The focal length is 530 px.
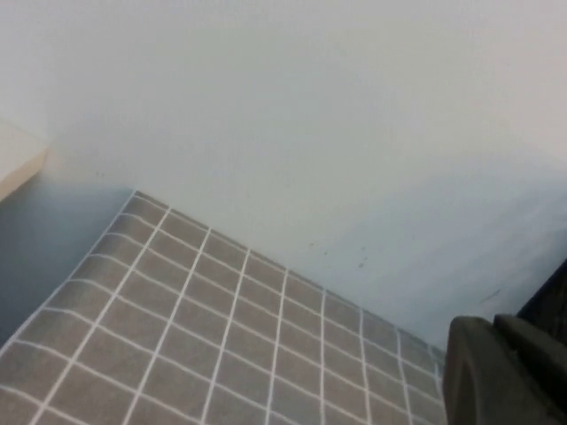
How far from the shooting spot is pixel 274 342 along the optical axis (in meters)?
0.484

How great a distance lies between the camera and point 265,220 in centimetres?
56.4

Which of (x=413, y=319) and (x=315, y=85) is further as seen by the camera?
(x=413, y=319)

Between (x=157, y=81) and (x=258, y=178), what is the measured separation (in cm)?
13.3

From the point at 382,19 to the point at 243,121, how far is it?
0.154 meters

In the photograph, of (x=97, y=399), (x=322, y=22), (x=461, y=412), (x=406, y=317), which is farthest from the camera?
(x=406, y=317)

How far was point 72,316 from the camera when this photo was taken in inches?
15.06

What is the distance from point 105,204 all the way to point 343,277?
0.875 feet

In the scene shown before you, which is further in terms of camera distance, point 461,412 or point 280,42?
point 280,42

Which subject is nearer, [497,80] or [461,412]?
[461,412]

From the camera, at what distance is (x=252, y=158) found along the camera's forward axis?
0.530 meters

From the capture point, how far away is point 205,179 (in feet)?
1.787

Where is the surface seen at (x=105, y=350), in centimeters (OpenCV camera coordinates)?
(-12.1, 9.1, 37.5)

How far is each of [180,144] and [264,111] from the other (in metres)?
0.091

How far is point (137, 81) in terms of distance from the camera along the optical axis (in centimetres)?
50.0

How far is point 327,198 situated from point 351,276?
100 mm

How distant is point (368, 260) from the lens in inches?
22.86

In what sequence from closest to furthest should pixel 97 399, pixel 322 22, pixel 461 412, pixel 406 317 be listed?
pixel 461 412 → pixel 97 399 → pixel 322 22 → pixel 406 317

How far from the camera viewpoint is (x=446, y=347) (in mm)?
629

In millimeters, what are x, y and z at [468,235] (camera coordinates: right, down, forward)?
(197, 16, 563)

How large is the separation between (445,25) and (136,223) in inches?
13.07

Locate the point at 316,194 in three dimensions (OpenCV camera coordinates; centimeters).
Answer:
(3.7, -2.6, 54.6)

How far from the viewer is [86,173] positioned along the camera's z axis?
1.797 feet
